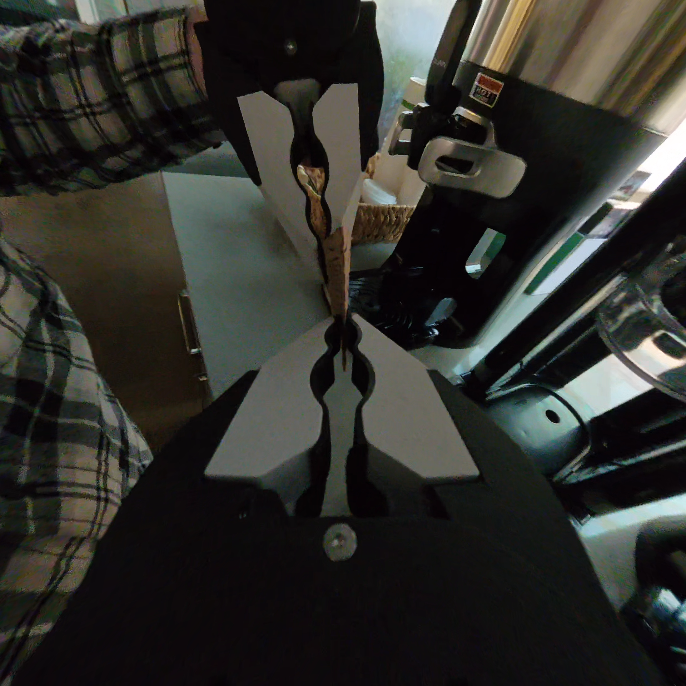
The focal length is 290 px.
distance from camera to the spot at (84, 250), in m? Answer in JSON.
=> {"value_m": 1.849}
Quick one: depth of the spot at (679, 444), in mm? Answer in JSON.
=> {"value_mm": 241}
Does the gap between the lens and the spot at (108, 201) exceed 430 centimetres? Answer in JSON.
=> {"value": false}
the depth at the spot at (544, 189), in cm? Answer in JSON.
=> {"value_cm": 29.4}
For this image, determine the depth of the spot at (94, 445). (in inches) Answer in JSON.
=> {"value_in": 7.8}
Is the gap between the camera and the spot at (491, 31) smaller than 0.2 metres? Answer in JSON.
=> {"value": false}
